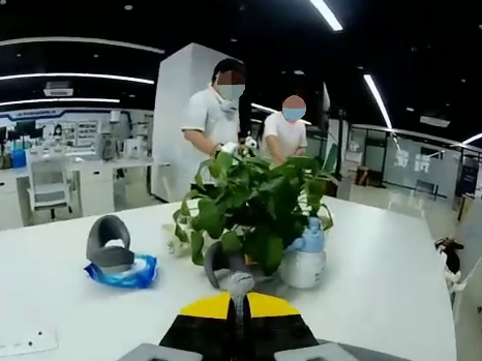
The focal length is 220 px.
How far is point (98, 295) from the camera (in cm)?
34.3
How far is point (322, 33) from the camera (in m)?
2.348
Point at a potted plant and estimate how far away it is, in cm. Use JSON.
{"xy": [258, 208], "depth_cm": 42.6}
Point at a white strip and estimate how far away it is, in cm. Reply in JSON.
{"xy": [94, 76], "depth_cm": 329.4}
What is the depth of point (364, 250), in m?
0.669
